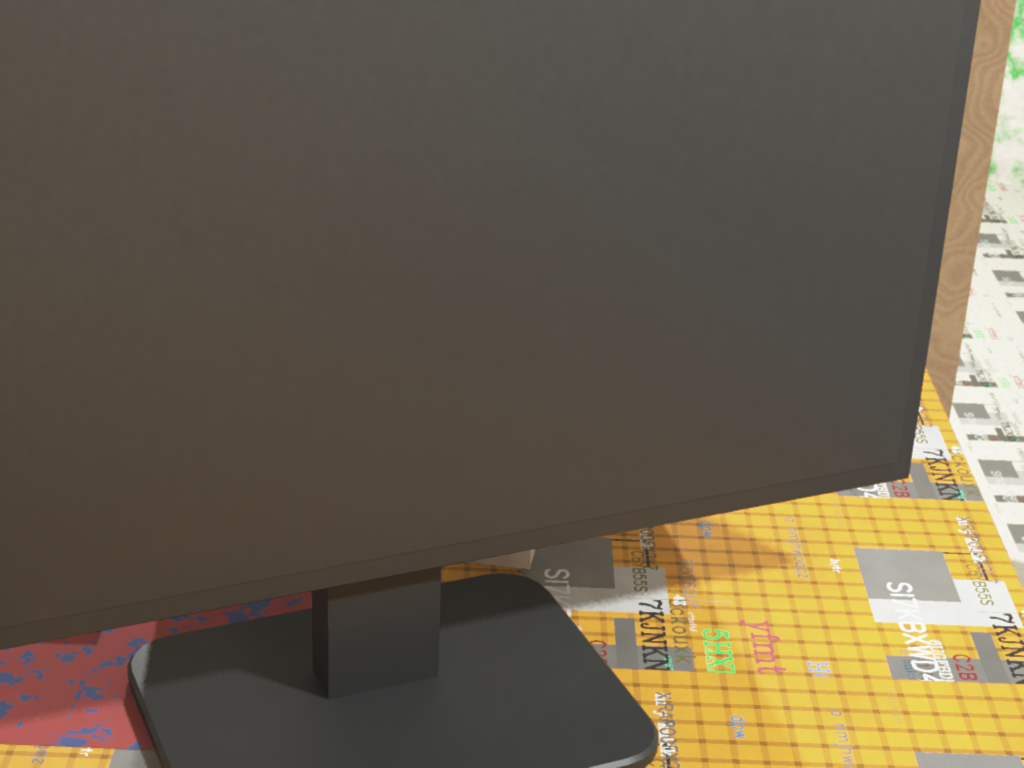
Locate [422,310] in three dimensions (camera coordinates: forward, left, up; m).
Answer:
(0.782, 0.038, 0.031)

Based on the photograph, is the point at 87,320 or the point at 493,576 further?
the point at 493,576

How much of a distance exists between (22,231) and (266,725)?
0.881ft

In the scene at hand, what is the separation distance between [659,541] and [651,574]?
0.036 metres

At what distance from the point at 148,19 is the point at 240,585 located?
255 millimetres

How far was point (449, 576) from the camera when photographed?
98.2cm

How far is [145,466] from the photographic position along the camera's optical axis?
29.94 inches

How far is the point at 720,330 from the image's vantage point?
84.9 cm

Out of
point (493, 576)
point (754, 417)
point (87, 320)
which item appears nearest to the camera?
point (87, 320)

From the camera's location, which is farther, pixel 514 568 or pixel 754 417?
pixel 514 568

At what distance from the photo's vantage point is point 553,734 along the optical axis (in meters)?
0.844

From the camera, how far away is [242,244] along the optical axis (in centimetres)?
73.6

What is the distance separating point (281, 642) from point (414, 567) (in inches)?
4.10

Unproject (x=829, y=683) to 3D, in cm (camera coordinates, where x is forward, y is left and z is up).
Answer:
(90.7, -15.7, -14.8)

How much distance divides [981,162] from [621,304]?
1325mm

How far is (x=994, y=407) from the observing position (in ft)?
10.250

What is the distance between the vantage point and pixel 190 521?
78.0 cm

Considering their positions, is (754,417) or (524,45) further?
(754,417)

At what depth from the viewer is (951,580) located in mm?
998

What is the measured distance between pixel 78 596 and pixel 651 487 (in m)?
0.270

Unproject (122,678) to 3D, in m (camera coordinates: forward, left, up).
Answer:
(0.888, 0.188, -0.142)

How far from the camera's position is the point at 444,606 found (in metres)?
0.937

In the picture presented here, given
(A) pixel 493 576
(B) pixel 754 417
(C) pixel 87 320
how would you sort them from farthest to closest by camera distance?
1. (A) pixel 493 576
2. (B) pixel 754 417
3. (C) pixel 87 320
